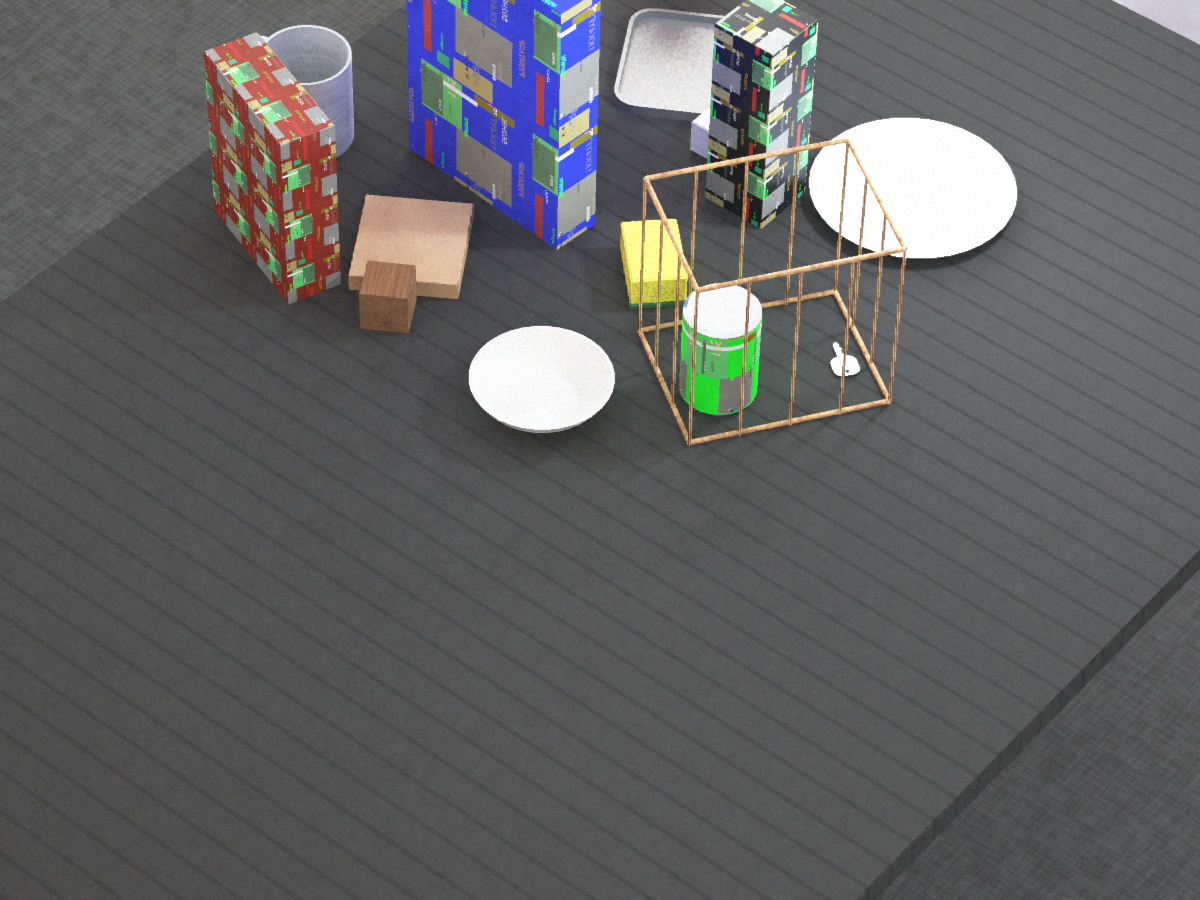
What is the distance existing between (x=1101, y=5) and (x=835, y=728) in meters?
1.048

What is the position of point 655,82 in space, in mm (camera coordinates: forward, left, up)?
(4103, -57, 378)

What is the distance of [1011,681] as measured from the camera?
355.5 centimetres

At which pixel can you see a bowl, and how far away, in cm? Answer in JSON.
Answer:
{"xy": [541, 378], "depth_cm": 380.1}

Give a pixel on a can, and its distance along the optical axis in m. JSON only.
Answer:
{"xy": [720, 350], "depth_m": 3.709}

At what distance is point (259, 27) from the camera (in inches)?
211.37

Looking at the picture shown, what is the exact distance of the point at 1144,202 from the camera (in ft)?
13.111

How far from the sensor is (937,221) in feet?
13.007

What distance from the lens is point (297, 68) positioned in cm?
403.3

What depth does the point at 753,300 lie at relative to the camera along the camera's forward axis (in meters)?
3.728

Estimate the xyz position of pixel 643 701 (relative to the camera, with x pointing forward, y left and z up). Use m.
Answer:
(3.530, -0.038, -0.223)

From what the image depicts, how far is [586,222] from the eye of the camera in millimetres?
3943

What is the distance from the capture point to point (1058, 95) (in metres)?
4.107

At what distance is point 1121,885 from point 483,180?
1.104 meters

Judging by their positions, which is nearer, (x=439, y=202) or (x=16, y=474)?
(x=16, y=474)

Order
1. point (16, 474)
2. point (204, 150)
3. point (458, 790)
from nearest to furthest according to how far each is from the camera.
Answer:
1. point (458, 790)
2. point (16, 474)
3. point (204, 150)

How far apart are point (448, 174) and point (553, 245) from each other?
0.487 ft

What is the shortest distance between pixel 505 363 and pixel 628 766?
49.6 cm

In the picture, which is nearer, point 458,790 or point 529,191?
point 458,790
